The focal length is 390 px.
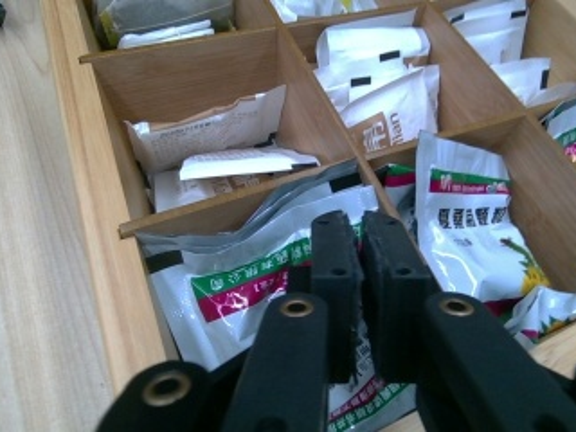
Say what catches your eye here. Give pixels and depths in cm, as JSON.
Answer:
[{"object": "glossy white sachet", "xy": [238, 290], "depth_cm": 10.7}]

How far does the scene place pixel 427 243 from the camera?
0.113m

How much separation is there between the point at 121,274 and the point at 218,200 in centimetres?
3.0

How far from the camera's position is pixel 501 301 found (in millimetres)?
112

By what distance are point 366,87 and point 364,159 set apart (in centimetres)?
5.3

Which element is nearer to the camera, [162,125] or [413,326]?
[413,326]

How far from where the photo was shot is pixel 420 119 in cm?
16.5

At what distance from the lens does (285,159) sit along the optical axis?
0.146m

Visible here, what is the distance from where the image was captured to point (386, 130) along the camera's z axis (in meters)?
0.156

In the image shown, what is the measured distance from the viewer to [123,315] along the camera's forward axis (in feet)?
0.312

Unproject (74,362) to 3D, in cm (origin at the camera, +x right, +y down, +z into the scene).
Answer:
(-8.3, 5.7, 15.9)

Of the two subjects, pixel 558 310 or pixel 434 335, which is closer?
pixel 434 335

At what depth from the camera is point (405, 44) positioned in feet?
0.544

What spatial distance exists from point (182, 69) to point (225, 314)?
0.314 ft

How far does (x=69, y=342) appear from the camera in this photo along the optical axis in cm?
16.3

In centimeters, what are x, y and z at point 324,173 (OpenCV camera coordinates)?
(1.1, -1.2, 11.4)

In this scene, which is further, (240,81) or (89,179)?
(240,81)

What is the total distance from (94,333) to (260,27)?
138mm
